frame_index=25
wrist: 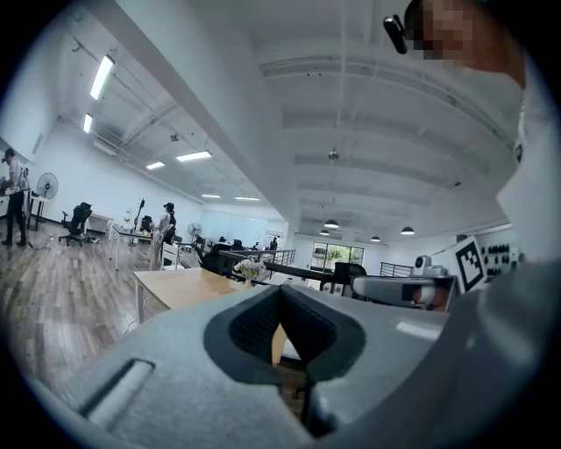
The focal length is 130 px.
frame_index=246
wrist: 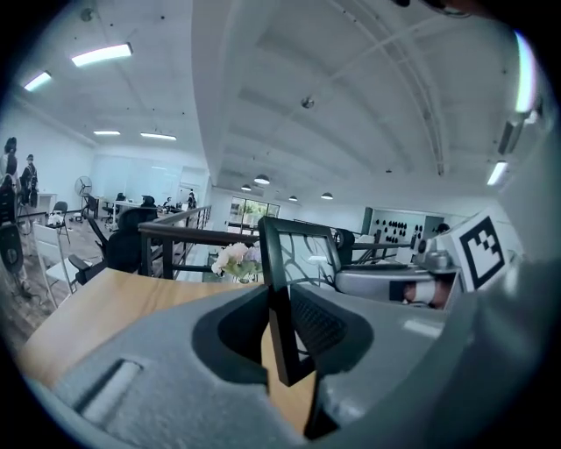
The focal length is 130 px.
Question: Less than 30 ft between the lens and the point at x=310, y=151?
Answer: Yep

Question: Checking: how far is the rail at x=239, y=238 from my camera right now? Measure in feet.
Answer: Its depth is about 2.5 ft.

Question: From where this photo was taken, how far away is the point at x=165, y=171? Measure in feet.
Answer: Somewhere near 11.9 ft.

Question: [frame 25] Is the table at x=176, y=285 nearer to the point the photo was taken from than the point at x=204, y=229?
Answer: Yep

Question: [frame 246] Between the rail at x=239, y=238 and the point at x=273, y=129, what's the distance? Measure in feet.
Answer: Just about 12.9 ft.

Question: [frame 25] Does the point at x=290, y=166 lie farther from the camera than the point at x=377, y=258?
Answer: Nope

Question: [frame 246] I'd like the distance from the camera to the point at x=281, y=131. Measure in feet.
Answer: That's 11.6 ft.

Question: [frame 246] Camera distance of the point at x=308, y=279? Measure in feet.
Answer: About 0.4 ft.

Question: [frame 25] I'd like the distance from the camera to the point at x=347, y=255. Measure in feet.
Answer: Depth: 19.8 ft.

